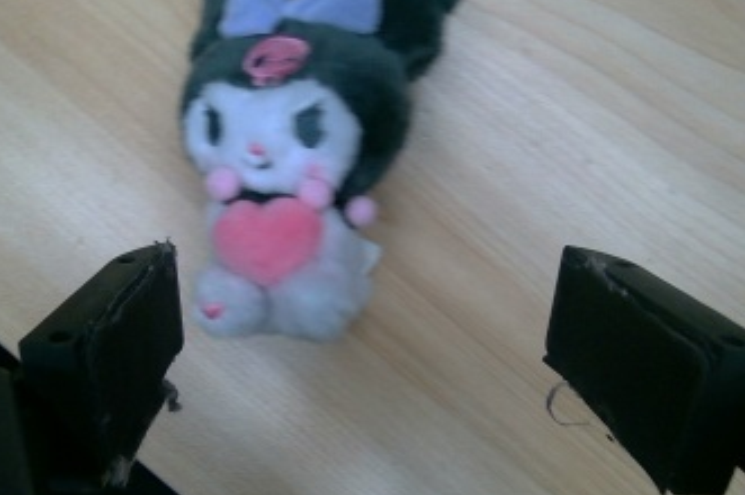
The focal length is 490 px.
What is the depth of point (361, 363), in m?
0.18
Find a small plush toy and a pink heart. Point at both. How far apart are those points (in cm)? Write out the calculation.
Small plush toy: pixel (309, 57), depth ≈ 13.5 cm
Pink heart: pixel (266, 237), depth ≈ 13.5 cm
Gap across the image ≈ 5.1 cm
Depth gap = 13.5 − 13.5 = 0.0 cm
Distance = √(gap across the image² + depth gap²) = √(5.1² + 0.0²) = 5.1 cm
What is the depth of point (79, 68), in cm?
18.7
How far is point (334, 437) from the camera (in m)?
0.18
